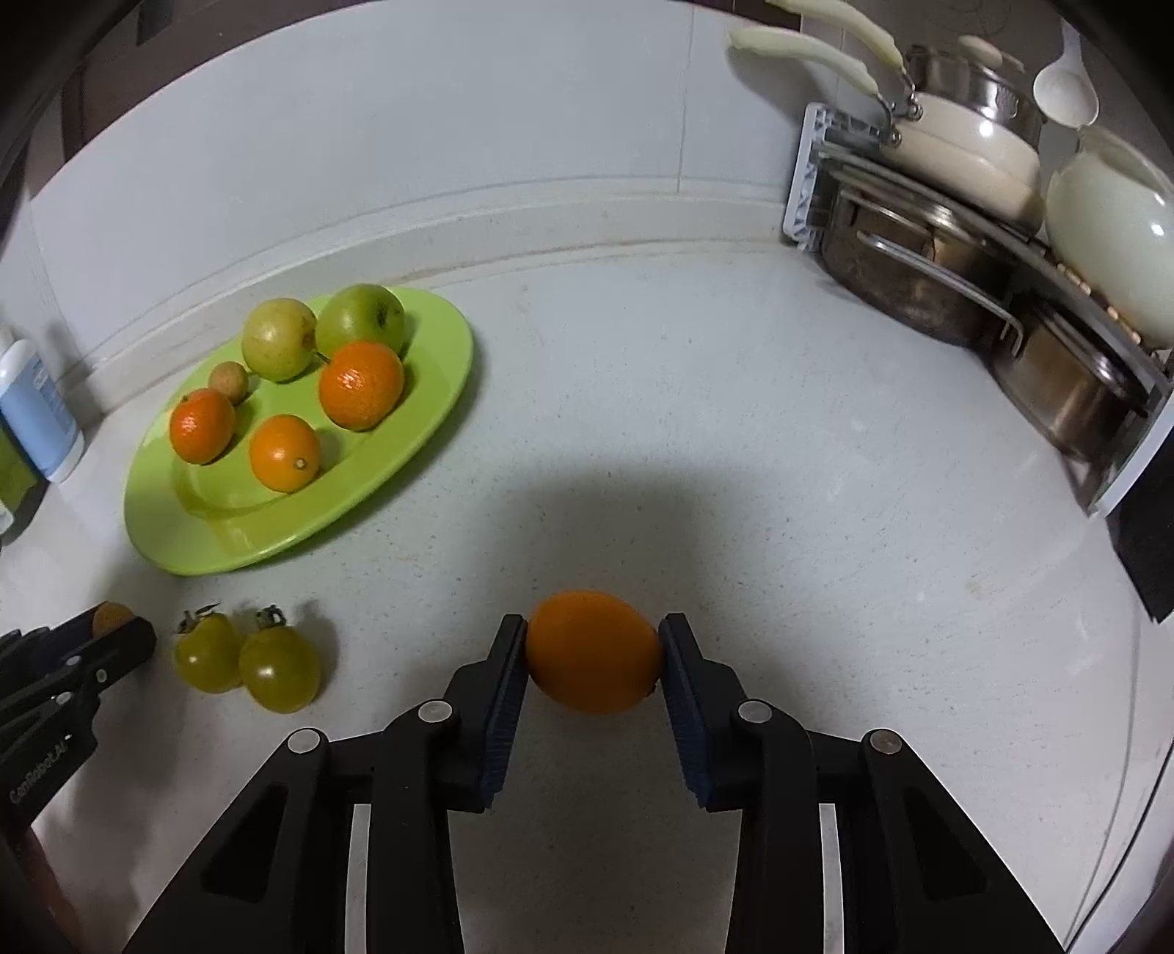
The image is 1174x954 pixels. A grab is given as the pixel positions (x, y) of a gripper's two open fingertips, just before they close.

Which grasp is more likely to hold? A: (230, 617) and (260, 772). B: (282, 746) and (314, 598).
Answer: B

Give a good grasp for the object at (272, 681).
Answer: [[255, 756], [335, 591]]

